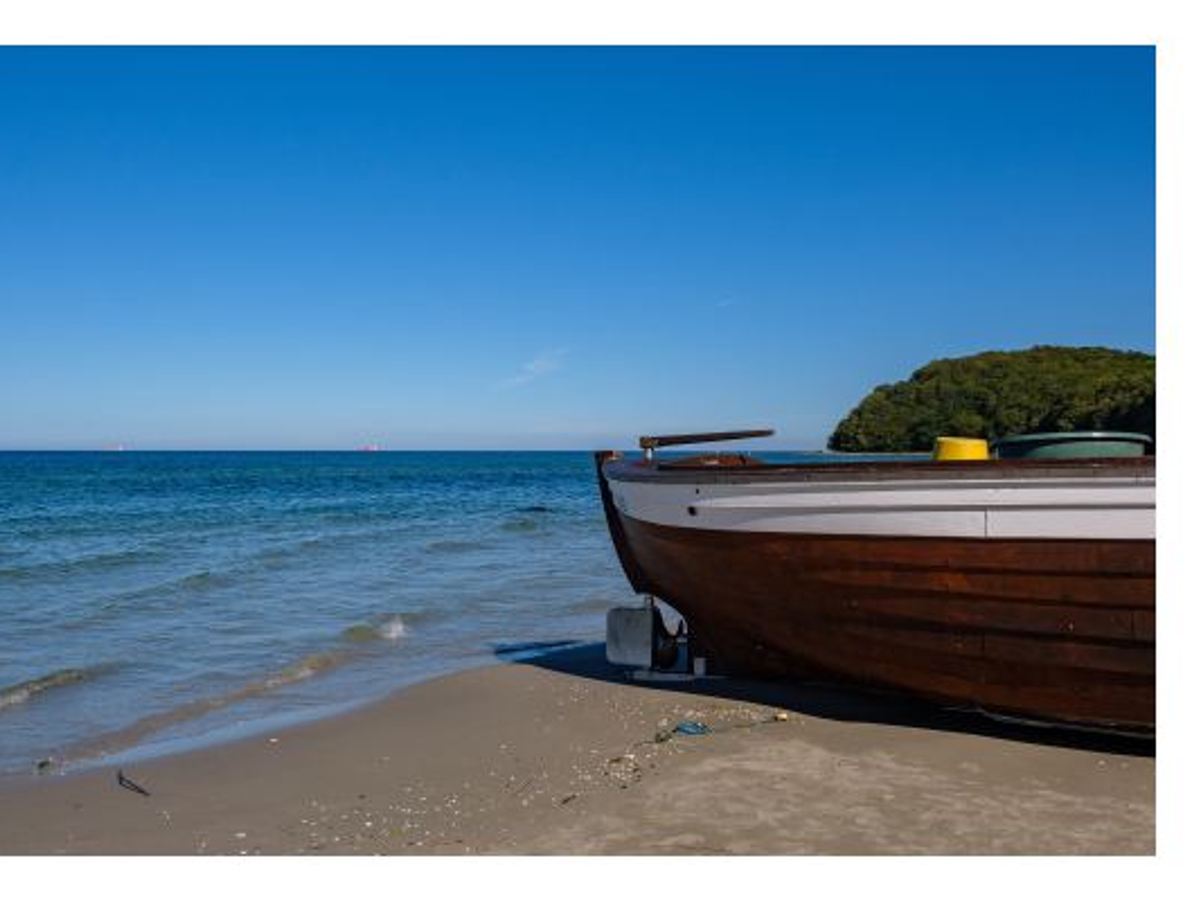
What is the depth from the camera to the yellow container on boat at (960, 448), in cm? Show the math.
Opposite edges: (933, 449), (988, 449)
True size across the view: about 29.1 cm
Apparent size = 988 - 933 = 55 px
Focal length: about 890 px
Depth = focal length * true size / apparent size = 890 * 29.1 / 55 = 470.9 cm
